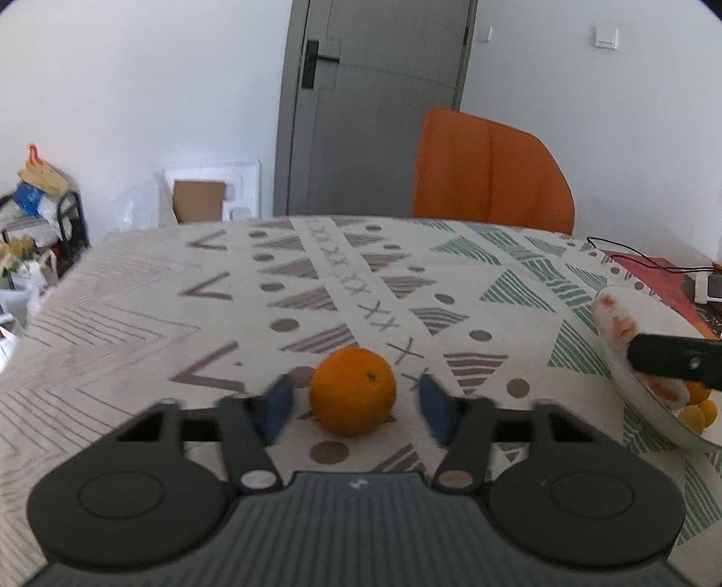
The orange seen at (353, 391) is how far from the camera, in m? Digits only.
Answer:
0.141
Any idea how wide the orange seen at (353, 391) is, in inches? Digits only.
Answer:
1.6
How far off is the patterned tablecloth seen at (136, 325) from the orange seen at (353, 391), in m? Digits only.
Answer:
0.156
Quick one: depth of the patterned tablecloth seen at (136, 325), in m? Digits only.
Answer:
0.189
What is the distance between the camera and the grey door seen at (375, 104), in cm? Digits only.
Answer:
135.7
